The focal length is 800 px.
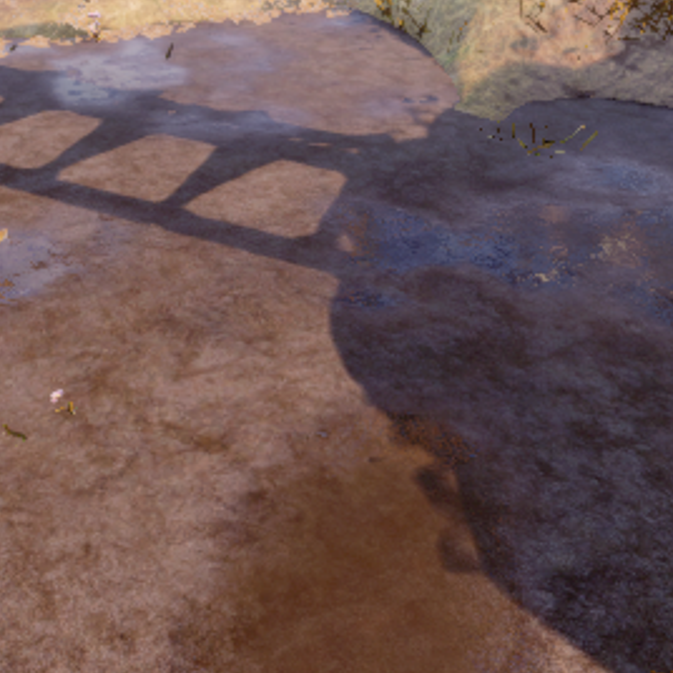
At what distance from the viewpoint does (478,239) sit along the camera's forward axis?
5.91m

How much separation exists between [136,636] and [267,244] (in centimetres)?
302

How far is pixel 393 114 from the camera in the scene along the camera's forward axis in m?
7.61

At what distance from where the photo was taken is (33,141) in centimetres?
691

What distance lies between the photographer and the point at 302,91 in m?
7.98

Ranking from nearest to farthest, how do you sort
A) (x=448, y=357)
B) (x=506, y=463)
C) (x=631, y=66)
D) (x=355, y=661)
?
(x=355, y=661)
(x=506, y=463)
(x=448, y=357)
(x=631, y=66)

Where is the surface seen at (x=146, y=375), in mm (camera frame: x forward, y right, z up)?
(4635, -1107, -207)

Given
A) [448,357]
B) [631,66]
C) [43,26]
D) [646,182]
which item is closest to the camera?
[448,357]

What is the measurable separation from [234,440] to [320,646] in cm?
120

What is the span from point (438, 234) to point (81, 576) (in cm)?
349

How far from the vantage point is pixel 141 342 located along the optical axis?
4.86 metres

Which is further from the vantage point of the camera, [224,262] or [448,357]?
[224,262]

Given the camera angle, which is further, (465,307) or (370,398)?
(465,307)

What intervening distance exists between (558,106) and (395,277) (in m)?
3.49

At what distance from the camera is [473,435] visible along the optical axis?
4398mm

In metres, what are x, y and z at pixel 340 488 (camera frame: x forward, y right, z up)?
(4.08, 0.01, -0.73)

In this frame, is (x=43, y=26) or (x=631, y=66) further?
(x=43, y=26)

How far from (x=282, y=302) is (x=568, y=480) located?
205 centimetres

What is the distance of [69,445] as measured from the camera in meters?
4.20

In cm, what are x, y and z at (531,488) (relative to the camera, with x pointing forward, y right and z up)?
(415, 95, -72)

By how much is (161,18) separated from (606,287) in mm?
6701

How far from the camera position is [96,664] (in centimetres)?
333

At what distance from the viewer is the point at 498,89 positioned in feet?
26.1
